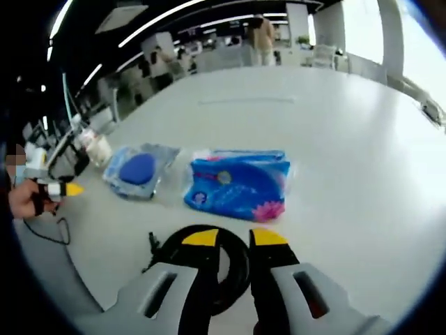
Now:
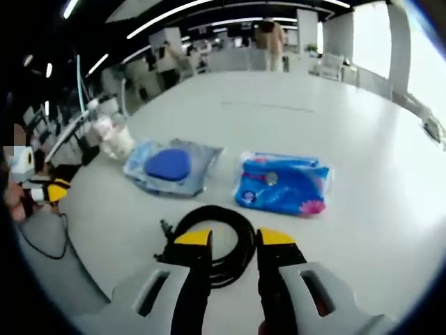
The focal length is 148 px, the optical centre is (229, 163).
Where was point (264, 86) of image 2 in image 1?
[244, 81]
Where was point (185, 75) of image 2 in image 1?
[176, 78]
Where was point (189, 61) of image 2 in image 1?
[181, 64]
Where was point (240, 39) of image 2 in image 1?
[229, 38]
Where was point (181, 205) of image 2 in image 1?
[142, 207]
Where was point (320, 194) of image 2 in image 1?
[280, 193]
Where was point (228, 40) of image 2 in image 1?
[220, 40]
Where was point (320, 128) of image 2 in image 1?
[298, 116]
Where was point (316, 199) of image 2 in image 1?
[274, 200]
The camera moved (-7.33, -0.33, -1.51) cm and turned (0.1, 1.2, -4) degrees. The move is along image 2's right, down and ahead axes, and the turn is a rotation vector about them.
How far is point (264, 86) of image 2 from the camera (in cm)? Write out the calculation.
Same point in image 1: (244, 81)
Lens distortion: too large to triangulate
Depth ≈ 55.3 cm
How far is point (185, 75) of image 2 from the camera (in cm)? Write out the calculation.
Same point in image 1: (176, 78)
Lens distortion: too large to triangulate
Depth ≈ 253.6 cm
